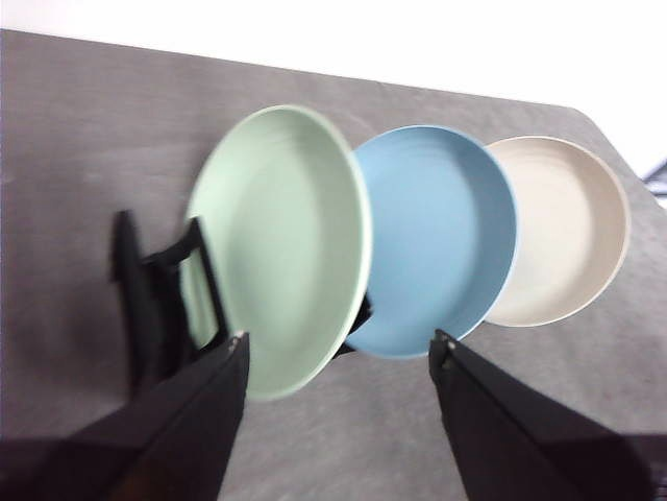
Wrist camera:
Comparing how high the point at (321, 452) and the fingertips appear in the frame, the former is lower.
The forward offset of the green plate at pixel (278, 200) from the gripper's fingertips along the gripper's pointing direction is 22.9 centimeters.
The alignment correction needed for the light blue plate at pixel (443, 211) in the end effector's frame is 8.5 centimeters to the right and 3.6 centimeters down.
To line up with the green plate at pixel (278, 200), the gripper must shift left.
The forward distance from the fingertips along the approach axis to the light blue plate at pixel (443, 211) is 26.9 centimeters.
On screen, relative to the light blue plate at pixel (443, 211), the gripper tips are lower.
